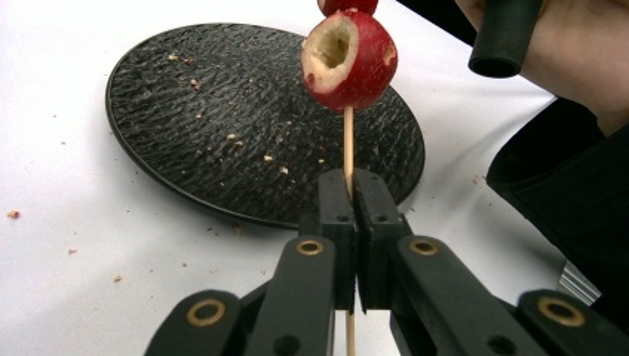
Query: Need depth of the point at x=180, y=278 from the camera. Roughly is fine. Use a full sentence.
Result: The estimated depth of the point at x=180, y=278 from the camera is 6 inches.
Query: does the point at x=76, y=80 sit closer to the lens than the point at x=244, y=211 does
Result: No
Query: The point at x=401, y=60 — depth? Roughly is fine. Use a full sentence.
Result: In this image, the depth of the point at x=401, y=60 is roughly 15 inches.
Query: So how far away from us is the point at x=349, y=66 in this picture? Roughly is fine. Use a full sentence.
Result: The camera is separated from the point at x=349, y=66 by 3 inches.
Query: Who's closer to the camera, the point at x=134, y=261 or the point at x=258, y=132? Use a full sentence.
Result: Depth-wise, of the point at x=134, y=261 and the point at x=258, y=132, the nearer is the point at x=134, y=261.
Query: Roughly how far is the point at x=401, y=60 from the point at x=258, y=132 in the actual scene? Roughly is fine. Use a full sentence.
Result: The Euclidean distance from the point at x=401, y=60 to the point at x=258, y=132 measures 10 inches.
Query: The point at x=76, y=80 is how far from the point at x=134, y=261? Roughly is fine. Use a full sentence.
Result: A straight line from the point at x=134, y=261 to the point at x=76, y=80 would be 6 inches long.
Query: how far is the point at x=349, y=66 from the point at x=244, y=211 in real life
Roughly is fine. Use a full sentence.
Result: The point at x=349, y=66 lies at a distance from the point at x=244, y=211 of about 3 inches.
